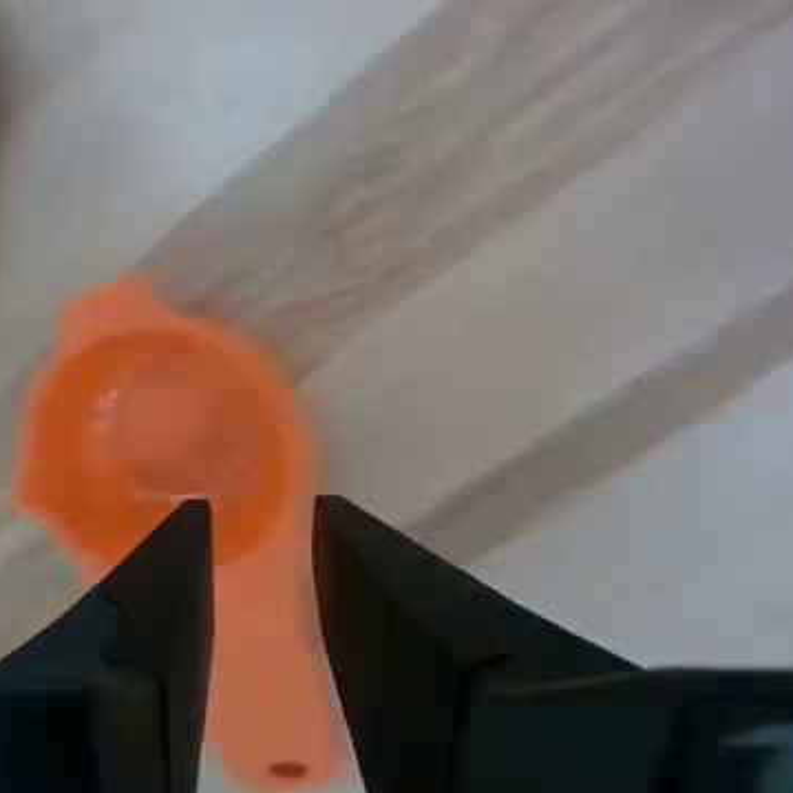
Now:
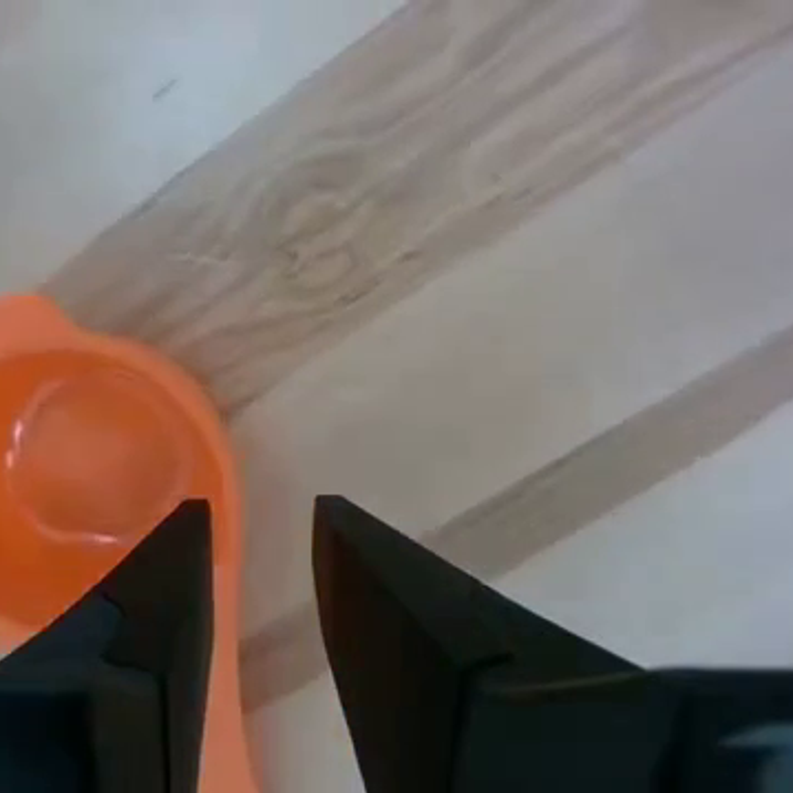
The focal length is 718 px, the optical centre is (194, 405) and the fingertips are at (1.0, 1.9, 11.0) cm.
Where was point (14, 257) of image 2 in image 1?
[100, 247]
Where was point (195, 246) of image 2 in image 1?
[256, 234]
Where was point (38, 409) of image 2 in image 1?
[129, 384]
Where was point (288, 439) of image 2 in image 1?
[347, 402]
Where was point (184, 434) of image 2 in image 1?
[256, 399]
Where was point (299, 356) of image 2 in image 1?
[352, 327]
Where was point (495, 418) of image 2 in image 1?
[519, 382]
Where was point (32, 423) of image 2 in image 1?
[124, 396]
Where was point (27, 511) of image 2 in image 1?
[123, 474]
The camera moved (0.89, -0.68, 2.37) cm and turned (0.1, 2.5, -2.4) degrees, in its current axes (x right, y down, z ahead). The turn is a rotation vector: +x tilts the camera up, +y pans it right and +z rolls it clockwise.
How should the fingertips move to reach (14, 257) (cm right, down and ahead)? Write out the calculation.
Same point in image 1: (100, 247)
Lens distortion: small
Without the rotation = (100, 247) rotated by (-0.1, -2.5, 2.4) degrees = (75, 243)
Disparity in x = 75 - 14 = 61 px
Pixels from centre = 75 - 194 = -119 px
Depth = (focal length * move right - pixels from centre * move ahead) / disparity = (718 * 0.89 - (-119) * 2.37) / 61 = (639.02 - (-282.03)) / 61 = 921.05 / 61 = 15.1 cm
Right of the camera = (x - centre x) * depth / focal length = (14 - 194) * 15.1 / 718 = -3.8 cm
Down from the camera = (y - centre y) * depth / focal length = (257 - 405) * 15.1 / 718 = -3.1 cm
From the fingertips = (right, down, depth) - fingertips = (-3.8, -3.1, 15.1) - (1.0, 1.9, 11.0) = (-4.8, -5.0, 4.1) cm
Between the fingers? no
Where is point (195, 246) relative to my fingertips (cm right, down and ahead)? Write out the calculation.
Same point in image 1: (256, 234)
Lens distortion: small
Without the rotation = (256, 234) rotated by (-0.1, -2.5, 2.4) degrees = (232, 238)
Disparity in x = 232 - 195 = 37 px
Pixels from centre = 232 - 194 = 38 px
Depth = (focal length * move right - pixels from centre * move ahead) / disparity = (718 * 0.89 - 38 * 2.37) / 37 = (639.02 - 90.06) / 37 = 548.96 / 37 = 14.8 cm
Right of the camera = (x - centre x) * depth / focal length = (195 - 194) * 14.8 / 718 = 0.0 cm
Down from the camera = (y - centre y) * depth / focal length = (246 - 405) * 14.8 / 718 = -3.3 cm
From the fingertips = (right, down, depth) - fingertips = (0.0, -3.3, 14.8) - (1.0, 1.9, 11.0) = (-1.0, -5.2, 3.8) cm
Between the fingers? no
